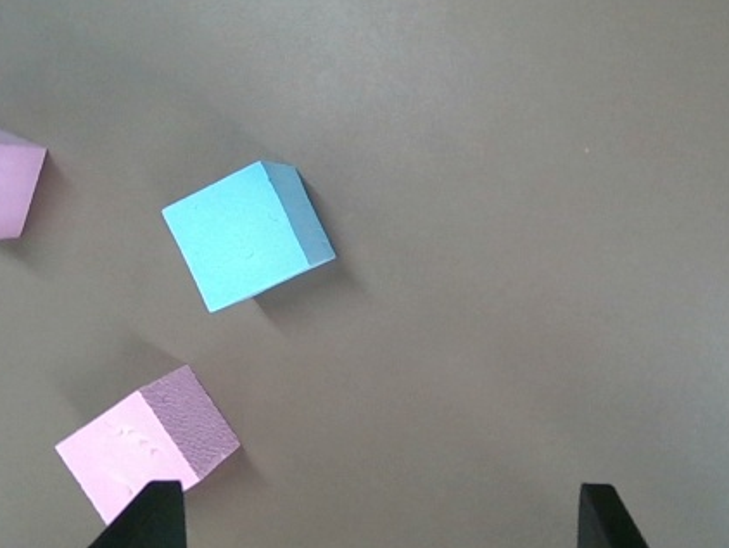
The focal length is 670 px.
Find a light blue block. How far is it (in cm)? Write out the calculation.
Position in the image: (247, 234)
Edge pixels: (186, 261), (310, 203)
Span in the image = √((310 - 186)² + (261 - 203)²) = 137 px
Real span ≈ 7.4 cm
Depth = focal length · real span / span in the image = 670 · 7.4 / 137 = 36.2 cm
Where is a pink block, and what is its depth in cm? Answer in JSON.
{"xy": [166, 433], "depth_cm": 35.9}
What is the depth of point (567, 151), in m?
0.378
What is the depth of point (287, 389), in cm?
41.0
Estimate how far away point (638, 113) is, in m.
0.372
